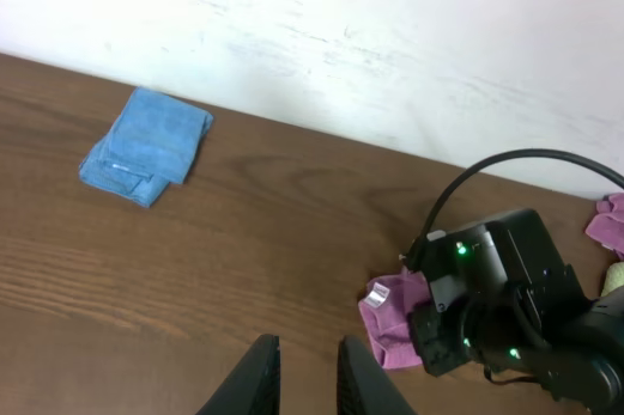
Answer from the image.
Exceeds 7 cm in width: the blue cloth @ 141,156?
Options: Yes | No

Yes

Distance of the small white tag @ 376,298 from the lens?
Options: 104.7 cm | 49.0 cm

49.0 cm

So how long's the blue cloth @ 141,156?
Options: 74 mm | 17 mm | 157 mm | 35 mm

157 mm

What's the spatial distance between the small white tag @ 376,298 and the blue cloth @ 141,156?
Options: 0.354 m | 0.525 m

0.354 m

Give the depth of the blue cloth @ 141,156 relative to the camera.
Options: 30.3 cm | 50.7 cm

50.7 cm

